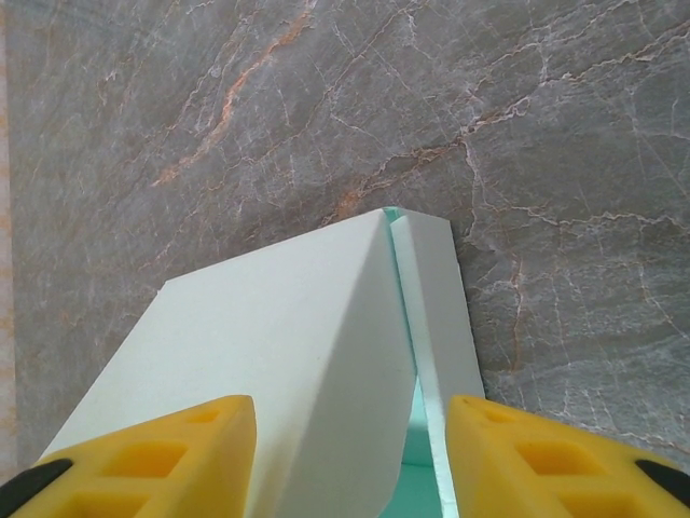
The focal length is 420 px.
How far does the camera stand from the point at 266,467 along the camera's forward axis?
9.5 centimetres

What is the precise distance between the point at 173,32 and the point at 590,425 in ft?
1.09

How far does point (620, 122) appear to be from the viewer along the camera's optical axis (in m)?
0.13

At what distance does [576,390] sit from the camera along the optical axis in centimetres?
14.4

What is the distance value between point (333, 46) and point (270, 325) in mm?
144

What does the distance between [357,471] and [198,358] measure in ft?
0.24

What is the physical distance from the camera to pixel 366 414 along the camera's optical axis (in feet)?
0.37

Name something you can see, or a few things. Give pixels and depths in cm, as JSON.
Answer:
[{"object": "upright side wall", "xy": [437, 302], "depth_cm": 14.4}]

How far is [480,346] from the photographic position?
0.16 m

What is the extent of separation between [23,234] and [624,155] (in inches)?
23.86

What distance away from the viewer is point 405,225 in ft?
0.46

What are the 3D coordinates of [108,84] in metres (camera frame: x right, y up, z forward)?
(-0.205, 0.145, 0.356)

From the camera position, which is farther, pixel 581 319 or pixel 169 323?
pixel 169 323

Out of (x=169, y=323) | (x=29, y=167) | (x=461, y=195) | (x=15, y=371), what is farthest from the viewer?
(x=15, y=371)

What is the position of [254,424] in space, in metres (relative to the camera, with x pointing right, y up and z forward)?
(-0.021, -0.038, 0.094)

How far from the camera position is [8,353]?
55.3 cm

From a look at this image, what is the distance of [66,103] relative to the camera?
0.41 metres

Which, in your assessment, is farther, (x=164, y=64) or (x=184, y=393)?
(x=164, y=64)
